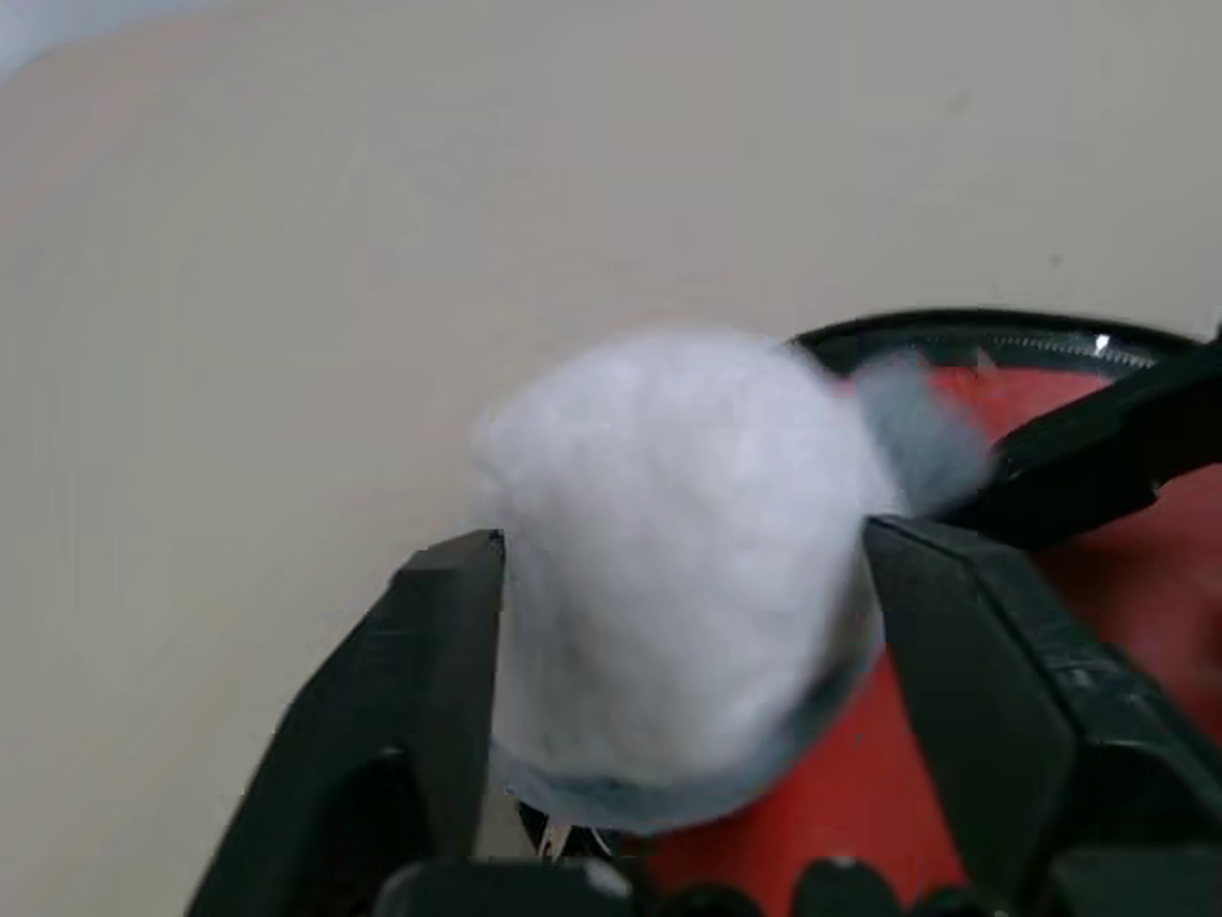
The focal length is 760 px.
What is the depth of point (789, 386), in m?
0.107
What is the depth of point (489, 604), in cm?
9.0
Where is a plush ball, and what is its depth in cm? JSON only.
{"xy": [680, 486], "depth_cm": 10.0}
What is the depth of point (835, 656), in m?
0.103
